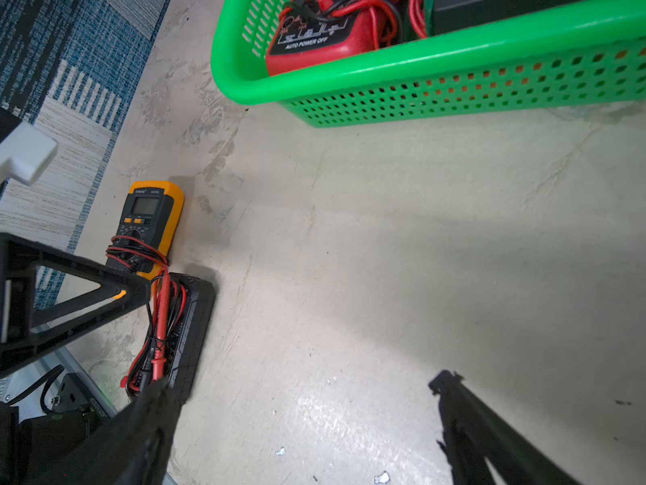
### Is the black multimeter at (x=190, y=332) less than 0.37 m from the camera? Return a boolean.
true

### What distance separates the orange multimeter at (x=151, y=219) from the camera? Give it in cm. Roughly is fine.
32 cm

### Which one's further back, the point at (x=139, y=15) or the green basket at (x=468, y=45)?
the point at (x=139, y=15)

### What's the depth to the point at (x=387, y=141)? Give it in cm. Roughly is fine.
24 cm

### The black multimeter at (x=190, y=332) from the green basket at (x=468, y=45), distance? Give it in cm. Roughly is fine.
29 cm

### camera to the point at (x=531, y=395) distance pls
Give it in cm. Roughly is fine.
16 cm

